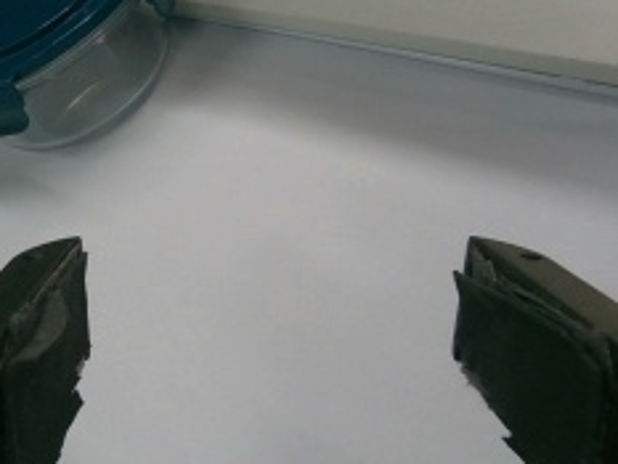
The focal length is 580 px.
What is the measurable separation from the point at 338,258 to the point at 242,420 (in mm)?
72

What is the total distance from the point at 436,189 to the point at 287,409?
4.11 inches

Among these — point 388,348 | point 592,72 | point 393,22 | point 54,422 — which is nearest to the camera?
point 54,422

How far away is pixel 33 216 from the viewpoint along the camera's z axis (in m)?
0.287

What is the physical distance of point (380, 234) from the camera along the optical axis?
234 millimetres

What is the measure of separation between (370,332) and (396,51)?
14.1 cm

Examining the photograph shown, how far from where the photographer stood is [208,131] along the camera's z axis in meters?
0.290

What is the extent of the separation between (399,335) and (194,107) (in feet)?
0.545

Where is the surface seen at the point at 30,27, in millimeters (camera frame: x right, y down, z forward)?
(-133, -98, 262)

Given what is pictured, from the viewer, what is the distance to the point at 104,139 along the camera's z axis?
1.003ft

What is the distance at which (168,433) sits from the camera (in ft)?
0.676

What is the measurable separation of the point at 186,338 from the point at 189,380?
0.71 inches

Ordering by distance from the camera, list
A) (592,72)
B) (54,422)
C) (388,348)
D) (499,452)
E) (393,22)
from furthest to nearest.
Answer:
(393,22)
(592,72)
(388,348)
(499,452)
(54,422)

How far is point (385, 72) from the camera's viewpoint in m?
0.281

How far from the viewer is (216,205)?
0.262m

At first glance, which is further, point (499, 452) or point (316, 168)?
point (316, 168)

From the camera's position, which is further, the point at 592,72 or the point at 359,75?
the point at 359,75

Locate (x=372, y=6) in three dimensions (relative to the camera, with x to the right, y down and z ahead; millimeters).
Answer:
(30, -109, 287)

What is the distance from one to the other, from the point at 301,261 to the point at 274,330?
3.1 centimetres

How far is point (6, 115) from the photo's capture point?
0.260 meters

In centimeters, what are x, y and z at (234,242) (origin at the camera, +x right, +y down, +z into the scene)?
(-3.3, 0.5, 24.8)

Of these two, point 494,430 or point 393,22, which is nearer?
point 494,430

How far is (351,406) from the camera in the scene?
19.9cm
